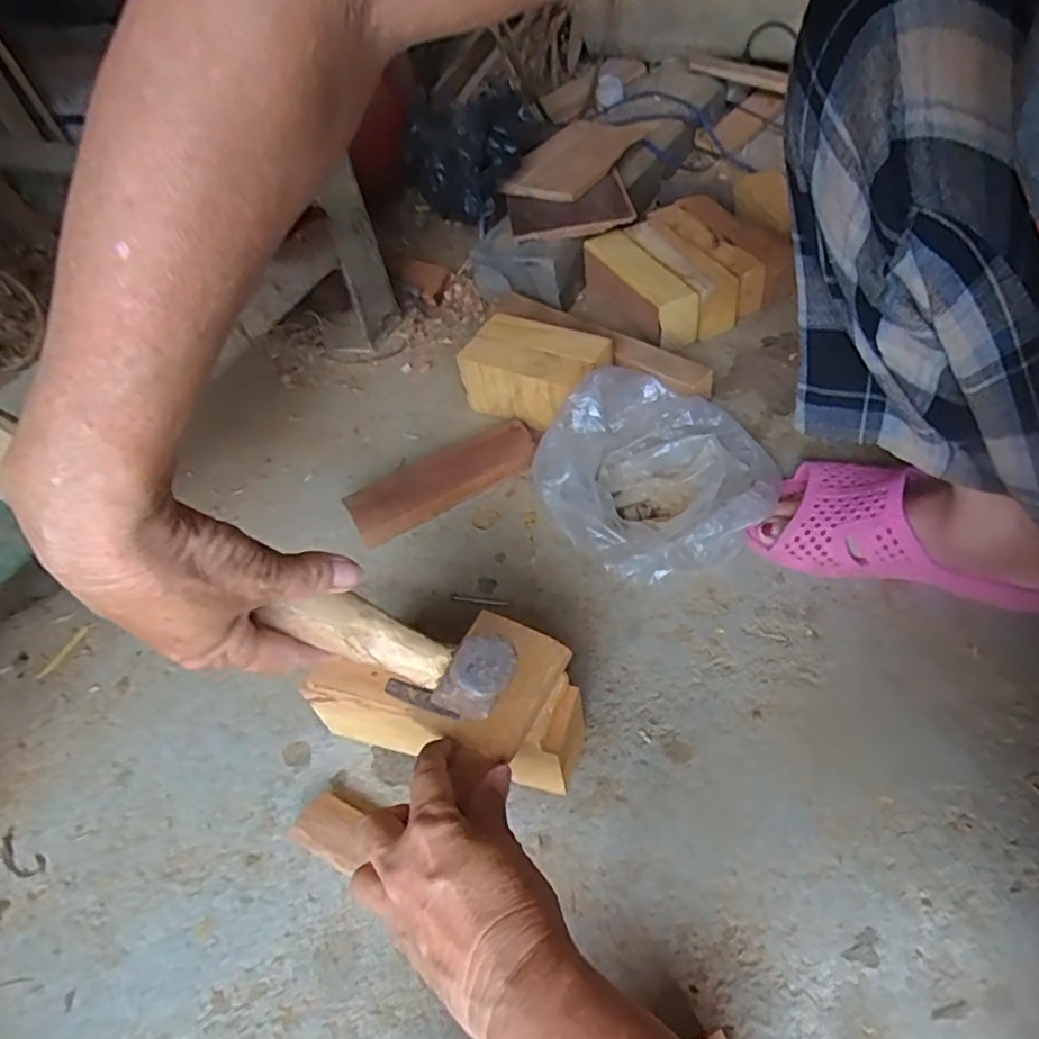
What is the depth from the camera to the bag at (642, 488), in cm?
60.2
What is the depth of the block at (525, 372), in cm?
69.2
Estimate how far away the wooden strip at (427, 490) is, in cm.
63.9
